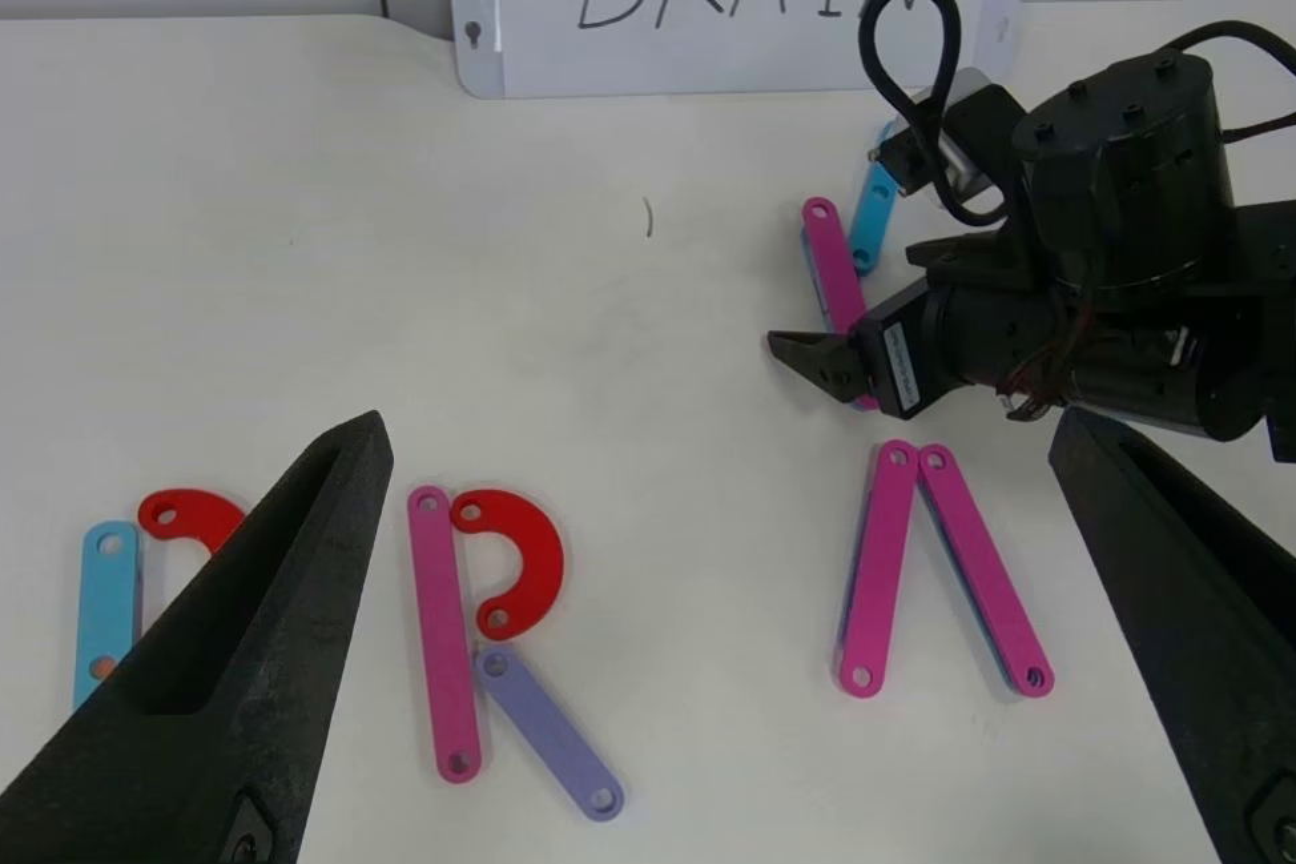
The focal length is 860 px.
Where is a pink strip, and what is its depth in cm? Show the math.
Location: (455, 736)
Edges: (425, 486), (461, 782)
Size in pixels = sqrt((461 - 425)**2 + (782 - 486)**2) = 298 px
Real size ~ 13.0 cm
Depth = focal length * real size / size in pixels = 860 * 13.0 / 298 = 37.5 cm
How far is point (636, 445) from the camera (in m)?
0.425
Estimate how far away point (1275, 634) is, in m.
0.082
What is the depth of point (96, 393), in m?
0.392
